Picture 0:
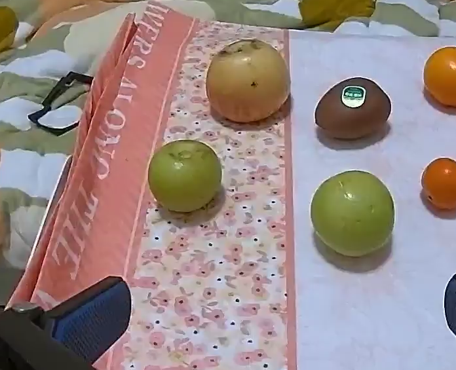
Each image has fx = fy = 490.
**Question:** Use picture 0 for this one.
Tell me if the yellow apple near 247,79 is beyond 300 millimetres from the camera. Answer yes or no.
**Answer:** yes

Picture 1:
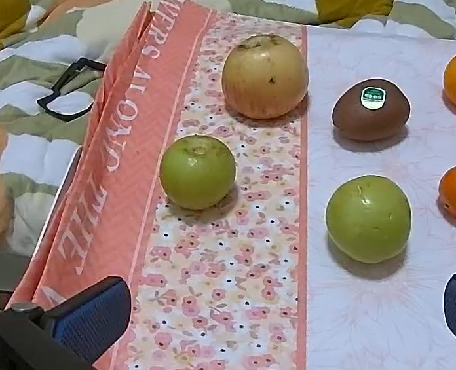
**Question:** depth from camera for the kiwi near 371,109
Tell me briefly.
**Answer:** Estimated at 365 millimetres.

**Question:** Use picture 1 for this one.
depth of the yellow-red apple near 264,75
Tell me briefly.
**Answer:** Roughly 382 millimetres.

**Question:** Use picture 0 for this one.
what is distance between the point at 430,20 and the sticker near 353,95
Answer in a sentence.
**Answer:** I'd say 573 millimetres.

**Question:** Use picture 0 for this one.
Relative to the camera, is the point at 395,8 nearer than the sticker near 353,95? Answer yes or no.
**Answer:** no

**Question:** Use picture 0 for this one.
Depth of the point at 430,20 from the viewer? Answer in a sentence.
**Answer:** The point at 430,20 sits about 822 millimetres away.

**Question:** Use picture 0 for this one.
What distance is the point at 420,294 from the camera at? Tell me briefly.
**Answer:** Somewhere near 300 millimetres.

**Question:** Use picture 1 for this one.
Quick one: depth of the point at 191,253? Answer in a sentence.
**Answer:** Its depth is about 336 millimetres.

